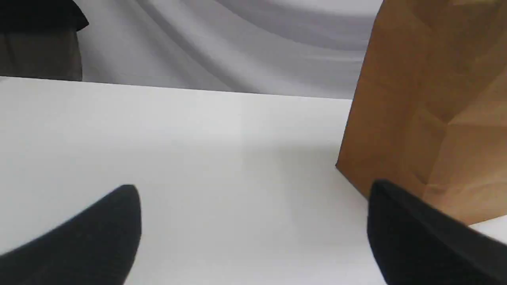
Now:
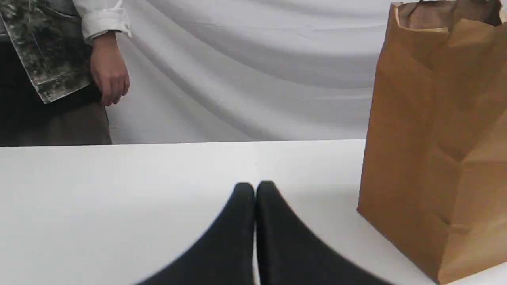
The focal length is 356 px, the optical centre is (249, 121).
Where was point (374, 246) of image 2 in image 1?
[348, 201]
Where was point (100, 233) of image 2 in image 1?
[75, 169]
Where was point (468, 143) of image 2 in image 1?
[457, 104]
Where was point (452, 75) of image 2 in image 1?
[451, 34]
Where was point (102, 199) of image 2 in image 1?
[78, 136]
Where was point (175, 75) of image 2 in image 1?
[161, 19]
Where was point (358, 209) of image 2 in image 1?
[336, 165]
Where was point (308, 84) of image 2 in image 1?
[297, 41]
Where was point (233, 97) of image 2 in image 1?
[220, 47]
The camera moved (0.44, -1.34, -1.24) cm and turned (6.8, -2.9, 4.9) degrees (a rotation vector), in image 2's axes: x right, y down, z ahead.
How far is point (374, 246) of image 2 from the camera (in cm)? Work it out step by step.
Same point in image 1: (348, 201)
Lens distortion: small
With the camera's turn undone = (348, 201) rotated by (-6.8, 2.9, -4.9) degrees = (380, 238)
Shift in y = 238 - 246 = -8 px, too small to triangulate
Depth: about 42.4 cm
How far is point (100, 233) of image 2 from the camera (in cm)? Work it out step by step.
Same point in image 1: (75, 169)
Lens distortion: small
With the camera's turn undone = (75, 169) rotated by (-6.8, 2.9, -4.9) degrees = (99, 225)
Shift in y = 225 - 233 = -8 px, too small to triangulate
Depth: about 45.2 cm
